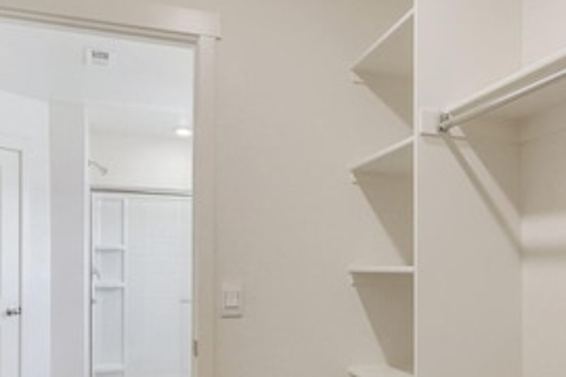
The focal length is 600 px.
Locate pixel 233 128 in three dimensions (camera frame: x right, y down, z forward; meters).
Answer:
(-0.16, -0.21, 2.35)

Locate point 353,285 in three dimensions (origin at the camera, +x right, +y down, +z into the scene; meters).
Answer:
(0.29, 0.39, 2.37)

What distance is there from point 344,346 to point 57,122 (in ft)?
11.1

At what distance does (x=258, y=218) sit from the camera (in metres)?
2.33

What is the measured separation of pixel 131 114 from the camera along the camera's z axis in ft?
16.6

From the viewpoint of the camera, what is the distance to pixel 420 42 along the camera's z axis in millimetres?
1876

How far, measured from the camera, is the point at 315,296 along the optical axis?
2.34 metres

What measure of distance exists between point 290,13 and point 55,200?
3.05 metres

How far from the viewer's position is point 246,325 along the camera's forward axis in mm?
2263

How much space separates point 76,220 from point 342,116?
9.97ft

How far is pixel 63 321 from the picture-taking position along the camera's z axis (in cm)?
477

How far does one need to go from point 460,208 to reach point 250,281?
865 mm

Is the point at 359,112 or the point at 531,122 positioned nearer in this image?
the point at 531,122

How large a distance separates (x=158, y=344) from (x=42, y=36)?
9.63ft

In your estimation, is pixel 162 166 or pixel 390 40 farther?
pixel 162 166

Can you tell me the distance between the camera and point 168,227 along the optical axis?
18.9 feet

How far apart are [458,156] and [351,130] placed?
2.24 feet

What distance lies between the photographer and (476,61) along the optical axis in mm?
1907

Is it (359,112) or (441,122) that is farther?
(359,112)

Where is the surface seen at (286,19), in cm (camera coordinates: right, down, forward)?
(3, -63, 245)

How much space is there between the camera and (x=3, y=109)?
4552mm

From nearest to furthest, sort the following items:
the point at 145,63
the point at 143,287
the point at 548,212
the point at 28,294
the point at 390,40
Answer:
the point at 548,212, the point at 390,40, the point at 145,63, the point at 28,294, the point at 143,287

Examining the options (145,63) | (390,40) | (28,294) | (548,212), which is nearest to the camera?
(548,212)
